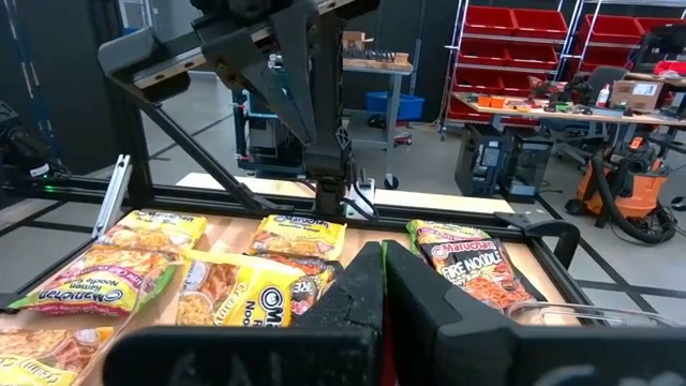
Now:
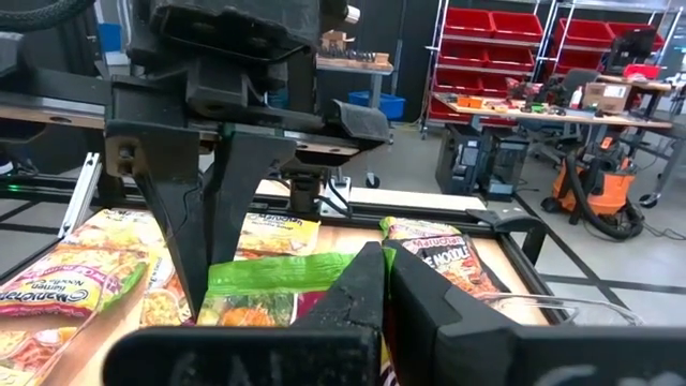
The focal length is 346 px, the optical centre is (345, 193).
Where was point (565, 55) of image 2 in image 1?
[591, 52]
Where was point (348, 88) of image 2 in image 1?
[367, 88]
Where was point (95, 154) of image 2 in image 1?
[126, 156]
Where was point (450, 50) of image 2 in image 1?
[470, 49]
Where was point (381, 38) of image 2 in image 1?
[400, 37]
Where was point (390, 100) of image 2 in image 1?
[409, 100]
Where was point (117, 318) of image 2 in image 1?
[152, 319]
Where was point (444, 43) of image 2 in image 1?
[464, 42]
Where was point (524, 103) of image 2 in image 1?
[548, 102]
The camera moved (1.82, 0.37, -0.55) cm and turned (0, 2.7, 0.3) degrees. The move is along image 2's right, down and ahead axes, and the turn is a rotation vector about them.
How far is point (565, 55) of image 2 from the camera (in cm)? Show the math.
Same point in image 1: (591, 52)
Lens distortion: small
Without the rotation = (591, 52) rotated by (0, -2.7, -0.3) degrees = (567, 55)
Parallax in x = 567 − 565 = 2 px, too small to triangulate
Depth ≈ 390.8 cm
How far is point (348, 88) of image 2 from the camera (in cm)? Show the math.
Same point in image 1: (367, 88)
Lens distortion: small
Without the rotation = (367, 88) rotated by (0, -2.7, -0.3) degrees = (350, 88)
Parallax in x = 350 − 348 = 2 px, too small to triangulate
Depth ≈ 369.2 cm
